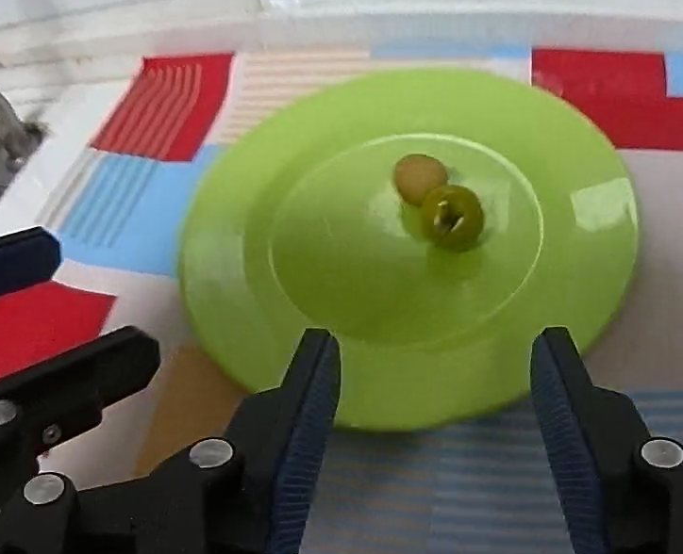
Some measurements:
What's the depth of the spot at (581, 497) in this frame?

7.4 cm

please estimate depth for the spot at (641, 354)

21.6 cm

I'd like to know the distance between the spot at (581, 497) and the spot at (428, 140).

25.5 cm

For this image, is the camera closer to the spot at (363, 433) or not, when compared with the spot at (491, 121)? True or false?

True

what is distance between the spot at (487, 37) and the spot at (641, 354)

22.1 cm

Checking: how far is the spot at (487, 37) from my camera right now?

33.3 cm

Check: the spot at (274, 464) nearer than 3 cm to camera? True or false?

False

